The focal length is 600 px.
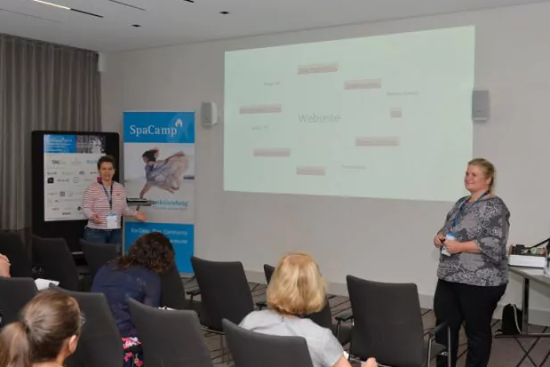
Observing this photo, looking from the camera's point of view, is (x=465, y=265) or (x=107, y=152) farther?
(x=107, y=152)

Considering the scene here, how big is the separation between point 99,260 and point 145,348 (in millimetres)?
2187

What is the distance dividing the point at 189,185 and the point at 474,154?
11.7ft

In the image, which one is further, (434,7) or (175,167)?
(175,167)

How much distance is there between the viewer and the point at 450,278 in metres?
3.78

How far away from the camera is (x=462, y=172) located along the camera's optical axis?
594 cm

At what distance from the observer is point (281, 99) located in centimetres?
702

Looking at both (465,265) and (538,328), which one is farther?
(538,328)

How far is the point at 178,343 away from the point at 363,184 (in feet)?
13.7

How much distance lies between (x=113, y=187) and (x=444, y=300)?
410 centimetres

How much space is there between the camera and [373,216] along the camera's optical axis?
6483 mm

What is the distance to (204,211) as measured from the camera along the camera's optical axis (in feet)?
25.2

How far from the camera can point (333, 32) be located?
6.62 m

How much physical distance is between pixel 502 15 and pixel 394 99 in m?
1.30

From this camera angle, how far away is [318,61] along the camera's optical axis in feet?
22.1

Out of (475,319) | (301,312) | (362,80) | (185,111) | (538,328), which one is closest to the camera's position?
(301,312)

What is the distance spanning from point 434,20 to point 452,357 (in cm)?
352

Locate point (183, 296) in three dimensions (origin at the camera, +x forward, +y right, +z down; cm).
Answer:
(432, -66, 82)

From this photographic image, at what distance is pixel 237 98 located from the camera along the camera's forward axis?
7347mm

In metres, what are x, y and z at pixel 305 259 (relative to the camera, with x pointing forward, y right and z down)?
(2.53, 0.13, 0.32)

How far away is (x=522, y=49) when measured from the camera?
5.61 m

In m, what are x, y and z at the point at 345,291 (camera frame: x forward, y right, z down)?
(6.64, 0.78, 1.21)

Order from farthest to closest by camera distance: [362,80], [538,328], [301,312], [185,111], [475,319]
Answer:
[185,111], [362,80], [538,328], [475,319], [301,312]
